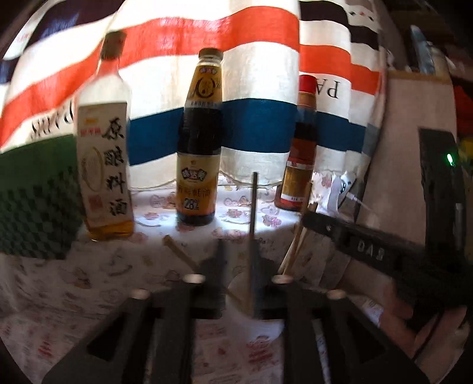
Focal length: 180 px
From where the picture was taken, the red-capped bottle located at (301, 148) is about twenty-nine centimetres away.
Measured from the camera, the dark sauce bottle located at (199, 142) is twenty-one centimetres away.
